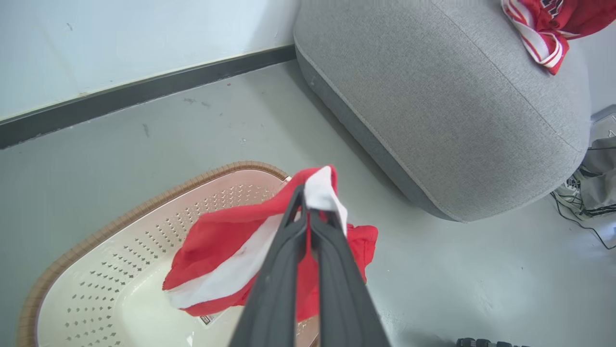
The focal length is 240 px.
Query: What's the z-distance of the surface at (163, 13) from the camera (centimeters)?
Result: 35.1 centimeters
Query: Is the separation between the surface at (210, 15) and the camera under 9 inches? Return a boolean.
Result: false
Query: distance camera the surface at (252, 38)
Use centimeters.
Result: 51.5 centimeters
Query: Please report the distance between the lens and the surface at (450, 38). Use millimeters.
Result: 338 millimeters
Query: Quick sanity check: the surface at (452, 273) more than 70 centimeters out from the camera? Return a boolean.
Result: false
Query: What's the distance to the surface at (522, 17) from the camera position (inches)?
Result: 13.2 inches
